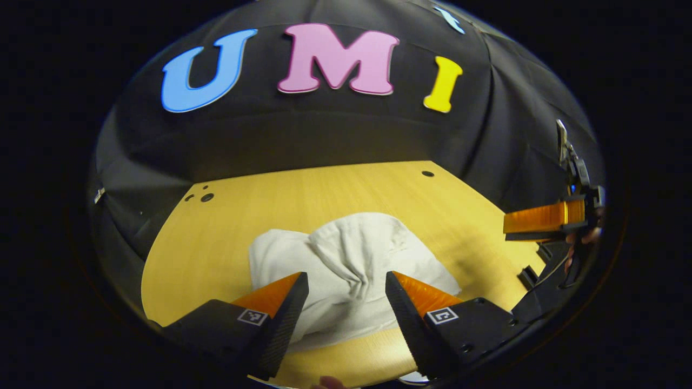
Could you tell me how far apart the surface at (325, 297) and the trousers seen at (352, 264) really are?
(1) 0.307m (2) 0.145m (3) 0.032m (4) 0.069m
=> (4) 0.069m
Where along the depth axis is the trousers seen at (352, 264), counting from the camera?
(1) 0.141m (2) 0.225m
=> (2) 0.225m
dist the surface at (246, 169) to the table seen at (215, 226)?
(1) 1.157m (2) 0.277m (3) 0.135m (4) 0.566m
=> (2) 0.277m
closer to camera: the surface at (325, 297) or the table seen at (215, 226)?
(1) the table seen at (215, 226) (2) the surface at (325, 297)
=> (2) the surface at (325, 297)
